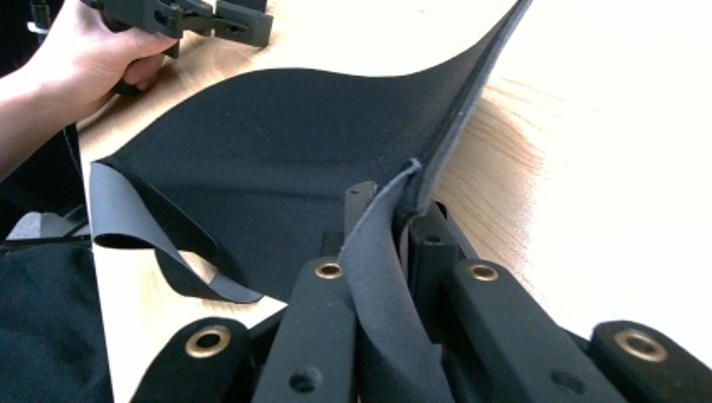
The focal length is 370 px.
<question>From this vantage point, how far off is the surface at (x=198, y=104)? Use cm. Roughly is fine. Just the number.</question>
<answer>24</answer>
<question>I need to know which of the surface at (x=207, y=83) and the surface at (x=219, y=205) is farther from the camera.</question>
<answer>surface at (x=207, y=83)</answer>
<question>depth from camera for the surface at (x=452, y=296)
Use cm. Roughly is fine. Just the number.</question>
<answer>7</answer>
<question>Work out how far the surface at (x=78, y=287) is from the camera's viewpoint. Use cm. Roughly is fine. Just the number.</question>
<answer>22</answer>
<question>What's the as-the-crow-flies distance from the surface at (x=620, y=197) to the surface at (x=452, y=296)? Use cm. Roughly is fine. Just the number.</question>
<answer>9</answer>
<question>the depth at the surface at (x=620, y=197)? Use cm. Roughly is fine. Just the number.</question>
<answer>12</answer>
